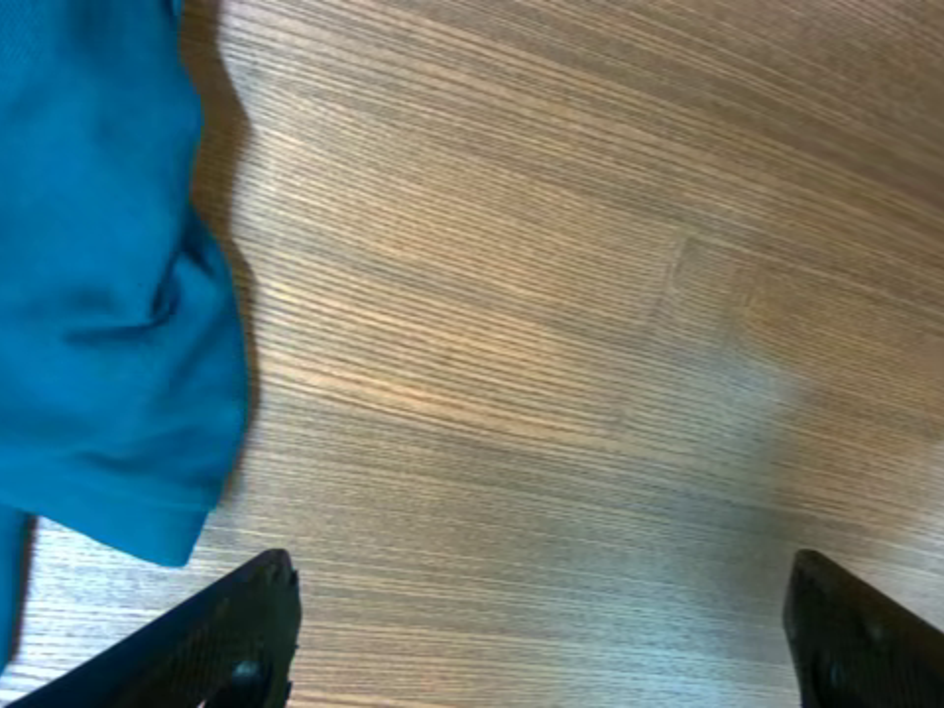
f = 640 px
Would moving the gripper 20 cm in its pointing direction leave it still before the navy fabric garment at (81,347)?
(1) No (2) Yes
1

Identify whether the navy fabric garment at (81,347) is left or right of the gripper in the image.
(1) left (2) right
1

